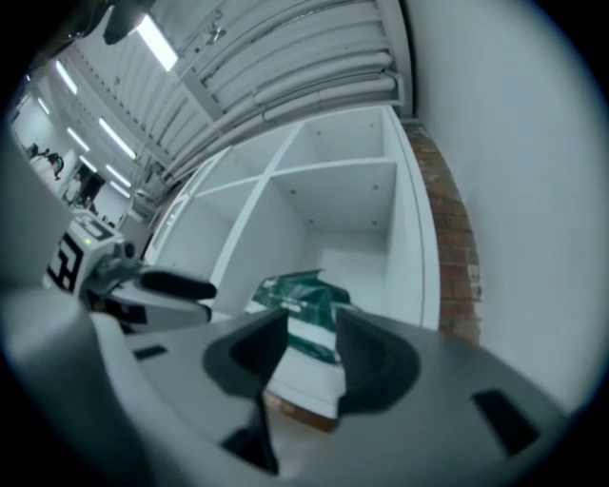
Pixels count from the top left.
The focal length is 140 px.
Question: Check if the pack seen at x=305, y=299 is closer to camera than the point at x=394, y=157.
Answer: yes

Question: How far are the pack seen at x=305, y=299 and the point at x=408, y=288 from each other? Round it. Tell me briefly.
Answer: Around 0.12 m, point to point.

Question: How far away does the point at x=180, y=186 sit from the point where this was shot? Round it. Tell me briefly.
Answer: 2.31 m.

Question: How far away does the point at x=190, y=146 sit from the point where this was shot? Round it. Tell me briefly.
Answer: Maybe 1.27 m.

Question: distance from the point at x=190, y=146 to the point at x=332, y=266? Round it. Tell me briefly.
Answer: Looks like 2.10 m.

